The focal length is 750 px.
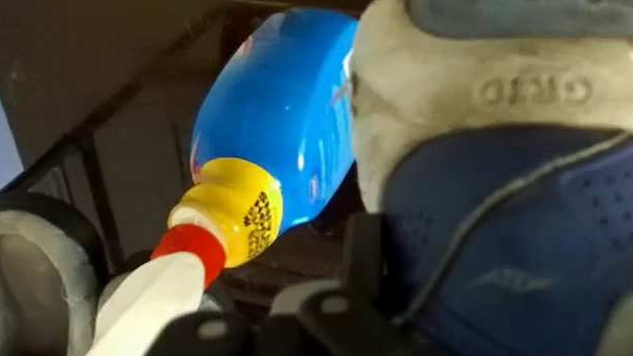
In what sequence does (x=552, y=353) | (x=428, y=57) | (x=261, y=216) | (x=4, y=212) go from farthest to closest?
(x=4, y=212) > (x=261, y=216) > (x=428, y=57) > (x=552, y=353)

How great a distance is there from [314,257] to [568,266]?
555 millimetres

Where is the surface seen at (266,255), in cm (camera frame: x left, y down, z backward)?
(4.5, 7.1, -70.4)

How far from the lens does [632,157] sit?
137 mm

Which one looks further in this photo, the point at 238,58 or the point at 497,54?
the point at 238,58

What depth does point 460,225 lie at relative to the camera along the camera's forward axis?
13.8 cm

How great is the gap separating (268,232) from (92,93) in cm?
28.6

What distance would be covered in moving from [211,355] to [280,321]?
0.062 ft

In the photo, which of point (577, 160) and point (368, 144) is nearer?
point (577, 160)

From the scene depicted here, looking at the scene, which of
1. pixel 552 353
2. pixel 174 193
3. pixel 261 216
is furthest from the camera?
pixel 174 193

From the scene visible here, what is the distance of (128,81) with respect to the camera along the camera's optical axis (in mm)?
622

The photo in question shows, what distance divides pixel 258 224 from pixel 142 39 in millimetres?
241

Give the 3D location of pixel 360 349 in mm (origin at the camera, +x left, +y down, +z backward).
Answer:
(-6, 24, -107)

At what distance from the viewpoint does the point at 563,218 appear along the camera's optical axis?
0.435ft

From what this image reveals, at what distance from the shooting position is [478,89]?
14.6 centimetres

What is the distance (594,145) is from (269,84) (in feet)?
1.03

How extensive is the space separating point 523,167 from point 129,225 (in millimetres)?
641

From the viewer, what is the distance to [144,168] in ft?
2.23

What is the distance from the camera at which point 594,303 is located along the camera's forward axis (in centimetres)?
13.1

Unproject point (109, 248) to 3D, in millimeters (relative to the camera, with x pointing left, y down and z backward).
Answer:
(201, 69, -767)

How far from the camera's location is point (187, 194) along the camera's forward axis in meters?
0.41

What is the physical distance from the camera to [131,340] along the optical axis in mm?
349

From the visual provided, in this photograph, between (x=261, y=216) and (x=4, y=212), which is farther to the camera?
(x=4, y=212)
